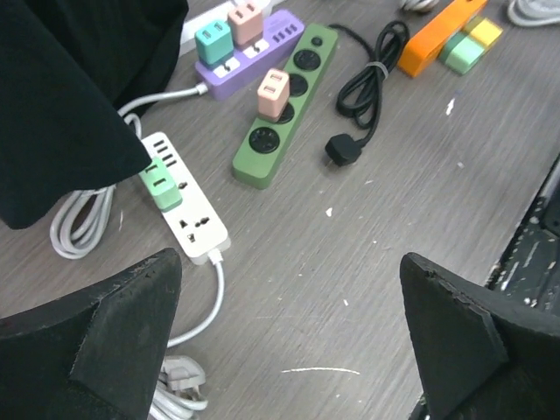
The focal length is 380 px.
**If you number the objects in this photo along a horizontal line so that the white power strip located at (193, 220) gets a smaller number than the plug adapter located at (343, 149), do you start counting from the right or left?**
Left

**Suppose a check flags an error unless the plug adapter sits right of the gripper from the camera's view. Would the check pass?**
Yes

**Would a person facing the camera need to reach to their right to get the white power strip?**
Yes

